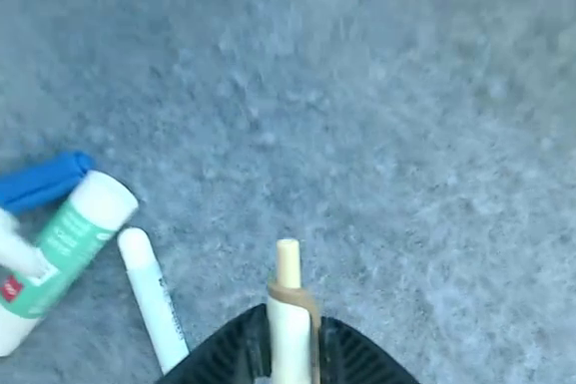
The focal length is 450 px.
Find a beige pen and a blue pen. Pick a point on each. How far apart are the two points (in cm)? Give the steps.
Beige pen: at (288, 338), depth ≈ 12.3 cm
Blue pen: at (37, 180), depth ≈ 16.5 cm
Gap across the image ≈ 10.6 cm
Depth gap = 16.5 - 12.3 = 4.2 cm
Distance = √(gap across the image² + depth gap²) = √(10.6² + 4.2²) = 11.4 cm
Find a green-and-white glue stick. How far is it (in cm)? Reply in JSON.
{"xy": [58, 254], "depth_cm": 16.4}
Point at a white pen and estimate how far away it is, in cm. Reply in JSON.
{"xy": [153, 299], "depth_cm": 17.7}
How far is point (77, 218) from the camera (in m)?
0.16
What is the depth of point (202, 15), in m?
0.16
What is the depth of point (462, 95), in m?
0.17
